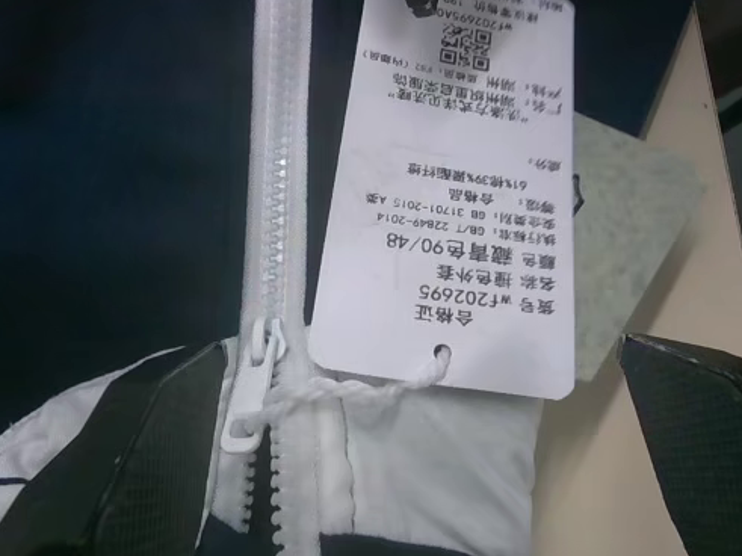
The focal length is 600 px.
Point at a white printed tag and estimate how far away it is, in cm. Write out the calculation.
Position in the image: (449, 247)
Edge pixels: (339, 160), (571, 195)
Size in pixels = √((571 − 339)² + (195 − 160)²) = 235 px
Real size ≈ 5.9 cm
Depth = focal length × real size ÷ size in pixels = 600 × 5.9 ÷ 235 = 15.1 cm
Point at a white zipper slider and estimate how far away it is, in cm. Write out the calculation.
Position in the image: (263, 351)
Edge pixels: (236, 452), (271, 320)
Size in pixels = √((271 − 236)² + (452 − 320)²) = 137 px
Real size ≈ 3.0 cm
Depth = focal length × real size ÷ size in pixels = 600 × 3.0 ÷ 137 = 13.1 cm
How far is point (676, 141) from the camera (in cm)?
17.7
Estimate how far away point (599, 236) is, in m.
0.15
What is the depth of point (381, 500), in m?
0.12
